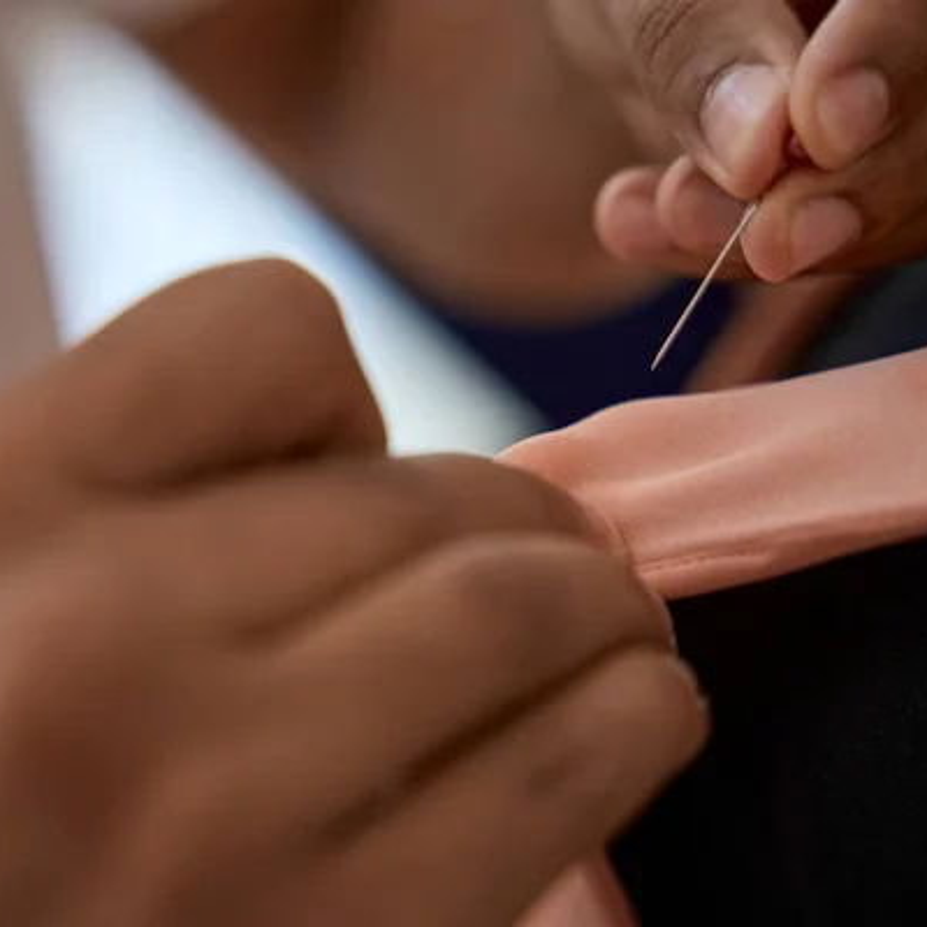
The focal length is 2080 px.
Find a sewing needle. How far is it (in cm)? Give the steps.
Position in the image: (705, 283)
Edge pixels: (652, 369), (758, 200)
Apparent size = √((758 − 652)² + (369 − 200)²) = 199 px
True size ≈ 2.4 cm
Distance = focal length × true size / apparent size = 2080 × 2.4 / 199 = 25.1 cm
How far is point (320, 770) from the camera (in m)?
0.167
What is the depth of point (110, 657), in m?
0.164
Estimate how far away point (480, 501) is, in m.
0.185
